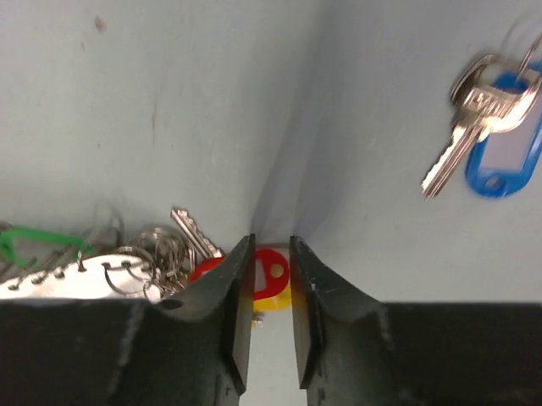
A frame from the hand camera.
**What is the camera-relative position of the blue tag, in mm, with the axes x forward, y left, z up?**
(126, -87, 16)

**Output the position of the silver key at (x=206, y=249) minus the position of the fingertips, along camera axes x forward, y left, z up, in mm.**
(9, 32, -4)

